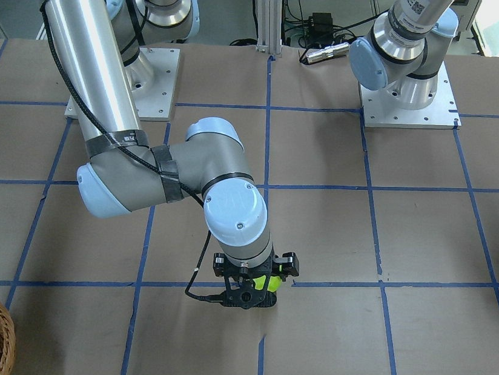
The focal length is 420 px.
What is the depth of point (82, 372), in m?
0.755
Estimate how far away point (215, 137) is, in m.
0.584
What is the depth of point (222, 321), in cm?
81.3
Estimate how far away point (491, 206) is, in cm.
97.8
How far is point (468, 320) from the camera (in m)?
0.834
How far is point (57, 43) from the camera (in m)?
0.538
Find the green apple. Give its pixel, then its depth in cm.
(260, 281), 64.9 cm
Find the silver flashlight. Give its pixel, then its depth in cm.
(328, 52), 118.6 cm
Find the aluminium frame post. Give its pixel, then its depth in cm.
(269, 13), 108.6 cm
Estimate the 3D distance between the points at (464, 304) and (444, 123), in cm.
47.9
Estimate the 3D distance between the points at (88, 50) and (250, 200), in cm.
28.1
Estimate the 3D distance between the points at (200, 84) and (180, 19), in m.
0.220
